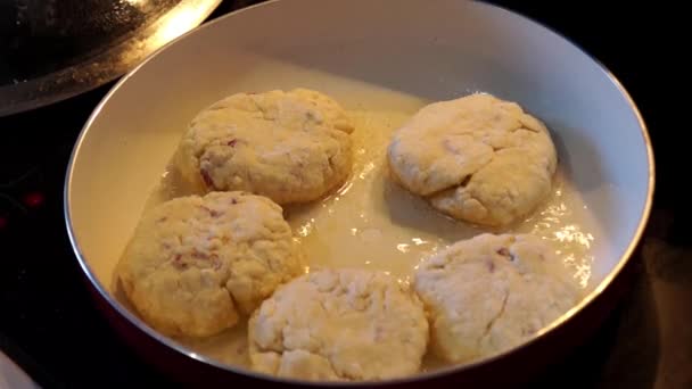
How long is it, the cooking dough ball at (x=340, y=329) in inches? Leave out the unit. 2.8
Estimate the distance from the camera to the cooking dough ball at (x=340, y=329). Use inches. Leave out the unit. 18.6
